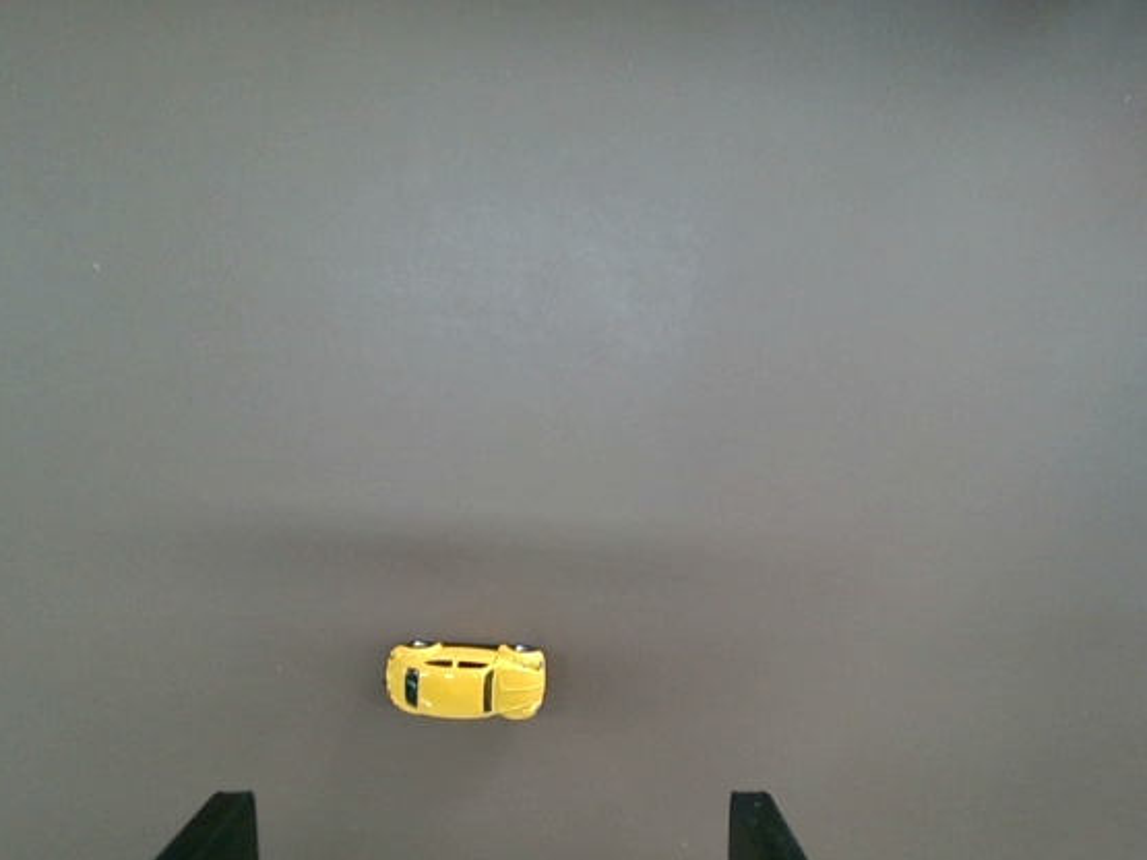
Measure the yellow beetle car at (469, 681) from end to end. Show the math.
Actual size ~ 10.4 cm
Opposite edges: (385, 678), (544, 684)
Size in the image = sqrt((544 - 385)**2 + (684 - 678)**2) = 159 px
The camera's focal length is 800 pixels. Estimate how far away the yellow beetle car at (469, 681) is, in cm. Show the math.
Distance from the camera = focal length * actual size / size in the image = 800 * 10.4 / 159 = 52.3 cm
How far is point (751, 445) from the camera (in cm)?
53.4
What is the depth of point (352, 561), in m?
0.536
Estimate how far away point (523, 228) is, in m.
0.508
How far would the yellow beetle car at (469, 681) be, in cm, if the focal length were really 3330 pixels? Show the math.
Distance from the camera = focal length * actual size / size in the image = 3330 * 10.4 / 159 = 217.8 cm
